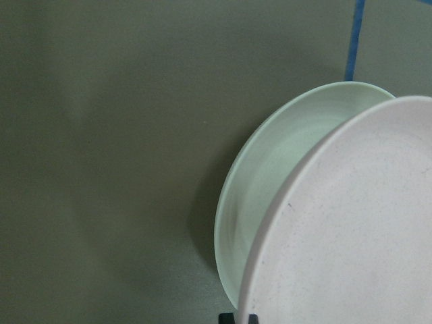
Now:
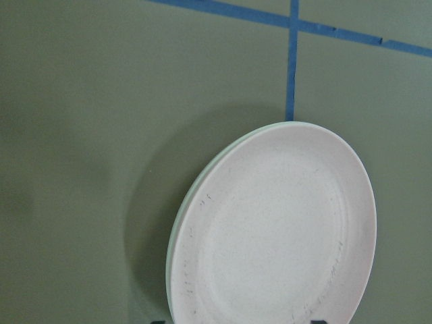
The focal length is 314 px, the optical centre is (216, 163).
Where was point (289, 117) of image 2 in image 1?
[348, 78]
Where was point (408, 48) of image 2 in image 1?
out of view
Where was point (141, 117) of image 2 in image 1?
[203, 64]
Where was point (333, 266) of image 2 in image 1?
hidden
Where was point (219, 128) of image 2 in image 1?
[278, 83]
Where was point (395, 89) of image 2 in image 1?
out of view
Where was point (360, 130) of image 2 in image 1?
hidden
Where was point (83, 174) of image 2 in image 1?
[144, 118]
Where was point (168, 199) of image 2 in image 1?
[222, 152]
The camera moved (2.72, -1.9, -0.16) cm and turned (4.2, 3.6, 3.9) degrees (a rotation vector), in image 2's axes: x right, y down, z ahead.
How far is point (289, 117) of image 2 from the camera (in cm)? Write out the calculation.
Match in image 1: (348, 78)
Lens distortion: small
With the camera's turn undone = (348, 78) rotated by (-4.2, -3.6, -3.9) degrees = (318, 96)
Parallax in x = 318 - 289 = 29 px
Pixels from centre = 318 - 216 = 102 px
Depth = (focal length · move right - pixels from centre · move ahead) / parallax = (314 · 2.72 - 102 · (-0.16)) / 29 = (854.08 - (-16.32)) / 29 = 870.4 / 29 = 30.0 cm
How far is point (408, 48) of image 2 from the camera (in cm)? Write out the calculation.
Match in image 1: out of view, so can't triangulate
Depth ≈ 36.6 cm
